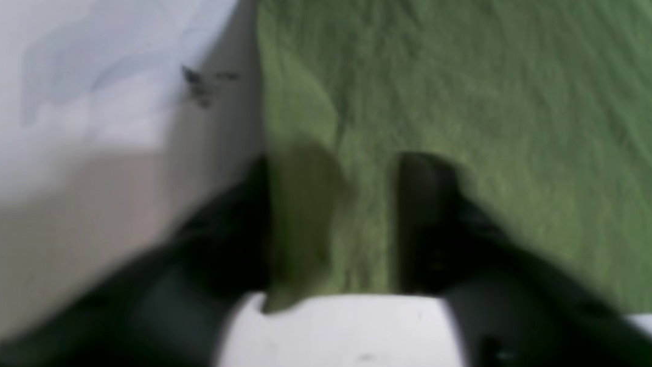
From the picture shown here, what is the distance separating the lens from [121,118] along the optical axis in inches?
4.31

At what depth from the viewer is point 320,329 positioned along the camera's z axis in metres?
0.12

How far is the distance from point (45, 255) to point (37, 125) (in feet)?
0.13

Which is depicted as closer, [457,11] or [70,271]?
[70,271]

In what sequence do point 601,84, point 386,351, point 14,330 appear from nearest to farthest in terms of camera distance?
point 14,330, point 386,351, point 601,84

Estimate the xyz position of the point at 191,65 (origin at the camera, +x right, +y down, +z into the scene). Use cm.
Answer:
(-4.6, -4.0, 11.8)

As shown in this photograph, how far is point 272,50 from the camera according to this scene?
0.13 m

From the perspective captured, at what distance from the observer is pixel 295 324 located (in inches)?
4.70

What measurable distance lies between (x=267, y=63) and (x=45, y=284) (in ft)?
0.32

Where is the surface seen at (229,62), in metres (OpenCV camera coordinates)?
(-0.034, -0.043, 0.122)

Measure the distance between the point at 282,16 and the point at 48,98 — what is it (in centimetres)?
8.1

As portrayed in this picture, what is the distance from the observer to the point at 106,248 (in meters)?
0.10

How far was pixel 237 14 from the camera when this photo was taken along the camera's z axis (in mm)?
125

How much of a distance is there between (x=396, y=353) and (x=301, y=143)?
0.09m

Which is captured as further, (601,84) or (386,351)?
(601,84)

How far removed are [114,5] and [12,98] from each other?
0.137ft

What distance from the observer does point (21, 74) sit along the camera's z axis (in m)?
0.10

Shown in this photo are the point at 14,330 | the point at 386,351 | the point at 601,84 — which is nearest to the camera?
the point at 14,330

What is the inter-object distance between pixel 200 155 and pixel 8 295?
6.6 centimetres

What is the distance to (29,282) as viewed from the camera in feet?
0.32

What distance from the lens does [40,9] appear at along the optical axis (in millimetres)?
107

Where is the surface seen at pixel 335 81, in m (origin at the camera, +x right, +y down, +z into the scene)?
(0.004, -0.037, 0.123)

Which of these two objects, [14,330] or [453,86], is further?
[453,86]
